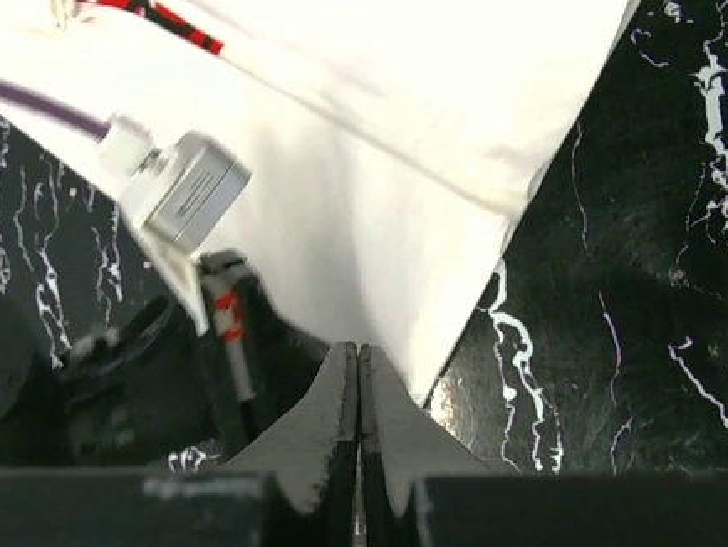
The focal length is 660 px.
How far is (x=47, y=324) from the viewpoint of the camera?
492mm

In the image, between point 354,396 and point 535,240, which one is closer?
point 354,396

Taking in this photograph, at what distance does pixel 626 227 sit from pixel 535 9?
0.385ft

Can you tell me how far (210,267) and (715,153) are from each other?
0.23m

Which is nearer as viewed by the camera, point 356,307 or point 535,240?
point 535,240

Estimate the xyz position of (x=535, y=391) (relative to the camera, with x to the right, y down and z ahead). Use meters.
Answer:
(0.086, 0.059, 0.329)

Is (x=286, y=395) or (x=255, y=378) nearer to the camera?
(x=255, y=378)

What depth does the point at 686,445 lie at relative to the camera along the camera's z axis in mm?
298

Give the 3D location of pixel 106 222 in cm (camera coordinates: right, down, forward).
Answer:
(-18.2, -3.6, 46.3)

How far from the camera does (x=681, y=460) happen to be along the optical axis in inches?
11.76

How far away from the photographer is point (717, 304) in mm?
292

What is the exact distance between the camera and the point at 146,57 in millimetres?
439

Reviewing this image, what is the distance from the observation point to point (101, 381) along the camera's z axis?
10.41 inches

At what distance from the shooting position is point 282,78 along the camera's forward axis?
390 mm

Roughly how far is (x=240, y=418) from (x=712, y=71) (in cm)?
25.7

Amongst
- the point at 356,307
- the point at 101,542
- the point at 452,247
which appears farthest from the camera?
the point at 356,307

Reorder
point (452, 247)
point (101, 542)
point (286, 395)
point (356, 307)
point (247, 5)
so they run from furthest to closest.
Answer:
1. point (247, 5)
2. point (356, 307)
3. point (452, 247)
4. point (286, 395)
5. point (101, 542)

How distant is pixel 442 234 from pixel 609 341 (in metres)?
0.10

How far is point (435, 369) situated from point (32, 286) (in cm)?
32.9

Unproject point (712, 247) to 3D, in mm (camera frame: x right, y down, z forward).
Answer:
(156, -12, 292)

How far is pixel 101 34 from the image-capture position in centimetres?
45.8

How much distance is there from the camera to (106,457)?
26.5 cm

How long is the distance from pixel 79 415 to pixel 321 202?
0.588 feet
